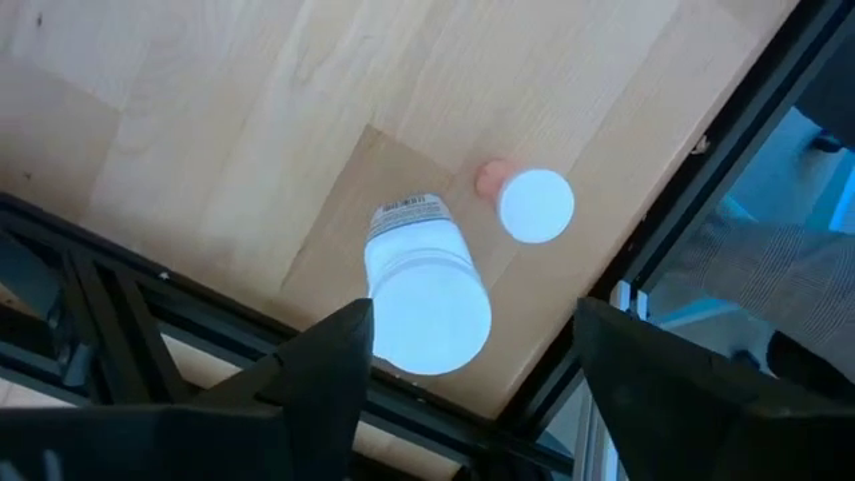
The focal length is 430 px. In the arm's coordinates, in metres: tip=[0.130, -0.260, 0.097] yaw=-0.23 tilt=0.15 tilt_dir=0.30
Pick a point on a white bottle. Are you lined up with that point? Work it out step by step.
White bottle: pixel (425, 287)
Spot straight below the gripper: (454, 286)
Error right in the picture ~ -0.009 m
Error up in the picture ~ 0.000 m
Picture right, in the arm's axes = (cos(yaw), sin(yaw)) = (cos(-0.23), sin(-0.23)) = (0.974, -0.228)
Picture up, in the arm's axes = (-sin(yaw), cos(yaw)) = (0.228, 0.974)
Move = error right * picture right + error up * picture up = -0.009 * (0.974, -0.228) + 0.000 * (0.228, 0.974) = (-0.009, 0.002) m
Target = tip + move = (0.130, -0.260) + (-0.009, 0.002) = (0.121, -0.258) m
Distance to move = sqrt((-0.009)**2 + 0.002**2) = 0.009 m
Lined up (within 0.02 m)? 0.009 < 0.02, so yes
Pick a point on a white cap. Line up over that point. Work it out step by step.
White cap: pixel (536, 202)
Spot straight below the gripper: (454, 286)
Error right in the picture ~ 0.031 m
Error up in the picture ~ 0.022 m
Picture right, in the arm's axes = (cos(yaw), sin(yaw)) = (cos(-0.23), sin(-0.23)) = (0.974, -0.228)
Picture up, in the arm's axes = (-sin(yaw), cos(yaw)) = (0.228, 0.974)
Move = error right * picture right + error up * picture up = 0.031 * (0.974, -0.228) + 0.022 * (0.228, 0.974) = (0.035, 0.014) m
Target = tip + move = (0.130, -0.260) + (0.035, 0.014) = (0.165, -0.246) m
Distance to move = sqrt(0.035**2 + 0.014**2) = 0.038 m
Lined up to begin with (within 0.02 m)? 0.038 >= 0.02, so no
